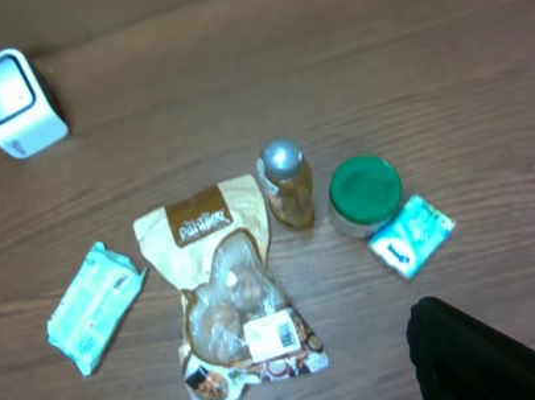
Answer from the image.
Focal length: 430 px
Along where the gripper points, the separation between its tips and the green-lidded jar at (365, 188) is 0.287 m.
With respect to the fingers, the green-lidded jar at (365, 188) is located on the right.
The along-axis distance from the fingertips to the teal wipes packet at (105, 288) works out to 0.315 m.
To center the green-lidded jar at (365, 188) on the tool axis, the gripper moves 0.150 m to the right and 0.121 m down.
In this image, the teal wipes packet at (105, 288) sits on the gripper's left.
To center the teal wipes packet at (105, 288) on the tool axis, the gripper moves 0.117 m to the left and 0.268 m down.
